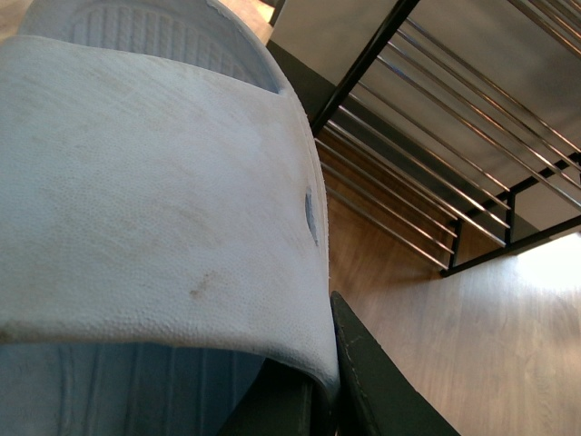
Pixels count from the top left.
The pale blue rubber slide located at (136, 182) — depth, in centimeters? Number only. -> 6.0
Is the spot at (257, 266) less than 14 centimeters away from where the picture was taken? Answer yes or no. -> yes
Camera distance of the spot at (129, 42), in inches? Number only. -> 4.4
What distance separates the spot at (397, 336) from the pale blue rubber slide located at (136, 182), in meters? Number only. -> 0.692
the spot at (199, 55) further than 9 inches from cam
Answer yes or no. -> no
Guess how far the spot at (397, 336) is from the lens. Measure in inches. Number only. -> 26.6
